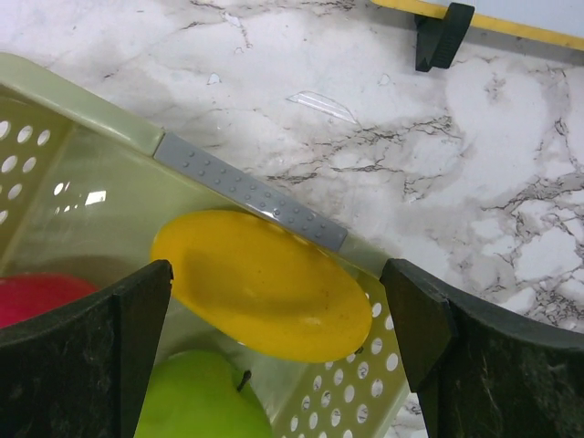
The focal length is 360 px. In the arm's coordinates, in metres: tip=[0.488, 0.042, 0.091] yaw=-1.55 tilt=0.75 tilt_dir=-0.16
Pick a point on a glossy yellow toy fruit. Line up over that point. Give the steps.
Glossy yellow toy fruit: at (260, 283)
Going straight down, the gripper lands at: (273, 257)
Error right in the image ≈ -0.006 m
Error up in the image ≈ -0.011 m
Image right, in the arm's axes = (cos(yaw), sin(yaw)) = (cos(-1.55), sin(-1.55)) = (0.021, -1.000)
Image up, in the arm's axes = (-sin(yaw), cos(yaw)) = (1.000, 0.021)
Move = error right · image right + error up · image up = -0.006 · (0.021, -1.000) + (-0.011) · (1.000, 0.021) = (-0.011, 0.006) m
Goal = tip + move = (0.488, 0.042) + (-0.011, 0.006) = (0.477, 0.048) m
Distance to move = √((-0.011)² + 0.006²) = 0.013 m
Lined up before the move (within 0.02 m)? 0.013 < 0.02, so yes
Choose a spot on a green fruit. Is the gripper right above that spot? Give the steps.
Green fruit: at (179, 401)
Going straight down, the gripper lands at: (273, 257)
Error right in the image ≈ -0.045 m
Error up in the image ≈ -0.068 m
Image right, in the arm's axes = (cos(yaw), sin(yaw)) = (cos(-1.55), sin(-1.55)) = (0.021, -1.000)
Image up, in the arm's axes = (-sin(yaw), cos(yaw)) = (1.000, 0.021)
Move = error right · image right + error up · image up = -0.045 · (0.021, -1.000) + (-0.068) · (1.000, 0.021) = (-0.069, 0.044) m
Goal = tip + move = (0.488, 0.042) + (-0.069, 0.044) = (0.419, 0.086) m
Distance to move = √((-0.069)² + 0.044²) = 0.082 m
Lined up (within 0.02 m)? 0.082 ≥ 0.02, so no
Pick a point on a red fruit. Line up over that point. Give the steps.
Red fruit: at (29, 296)
Going straight down, the gripper lands at: (273, 257)
Error right in the image ≈ -0.106 m
Error up in the image ≈ -0.015 m
Image right, in the arm's axes = (cos(yaw), sin(yaw)) = (cos(-1.55), sin(-1.55)) = (0.021, -1.000)
Image up, in the arm's axes = (-sin(yaw), cos(yaw)) = (1.000, 0.021)
Move = error right · image right + error up · image up = -0.106 · (0.021, -1.000) + (-0.015) · (1.000, 0.021) = (-0.017, 0.106) m
Goal = tip + move = (0.488, 0.042) + (-0.017, 0.106) = (0.471, 0.148) m
Distance to move = √((-0.017)² + 0.106²) = 0.107 m
Lined up before the move (within 0.02 m)? 0.107 ≥ 0.02, so no
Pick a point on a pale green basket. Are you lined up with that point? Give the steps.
Pale green basket: at (88, 196)
Going straight down, the gripper lands at: (273, 257)
Error right in the image ≈ -0.097 m
Error up in the image ≈ 0.025 m
Image right, in the arm's axes = (cos(yaw), sin(yaw)) = (cos(-1.55), sin(-1.55)) = (0.021, -1.000)
Image up, in the arm's axes = (-sin(yaw), cos(yaw)) = (1.000, 0.021)
Move = error right · image right + error up · image up = -0.097 · (0.021, -1.000) + 0.025 · (1.000, 0.021) = (0.023, 0.098) m
Goal = tip + move = (0.488, 0.042) + (0.023, 0.098) = (0.511, 0.140) m
Distance to move = √(0.023² + 0.098²) = 0.101 m
Lined up (within 0.02 m)? 0.101 ≥ 0.02, so no
